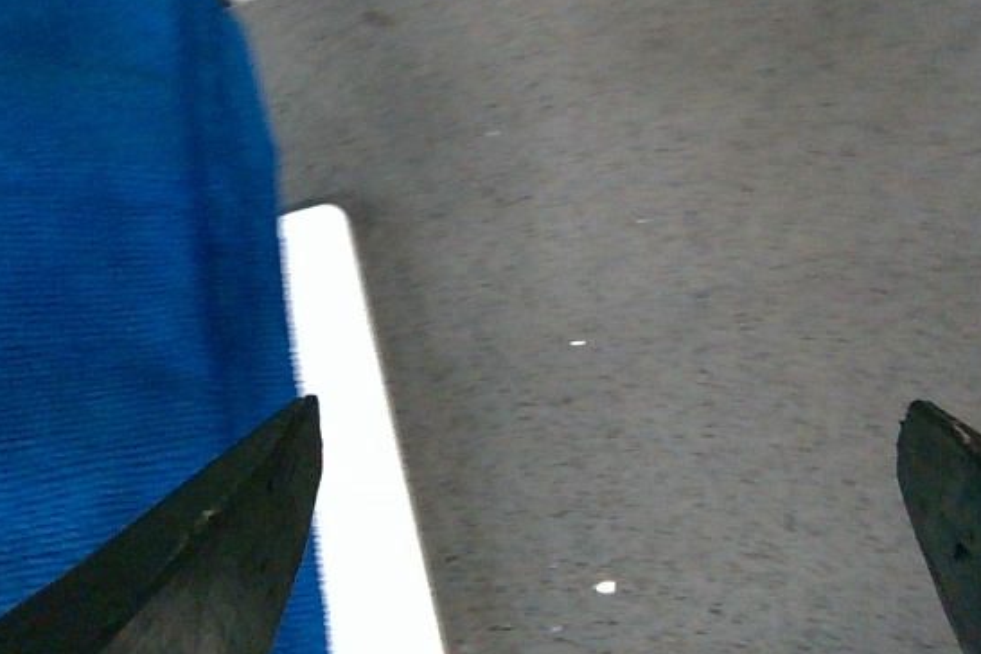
Operator: Left or right of the gripper: the towel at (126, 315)?
Robot: Left
Operator: Is the towel beyond where the jaws end up after a 3.8 cm advance along their pointing direction? (yes/no)
Robot: Yes
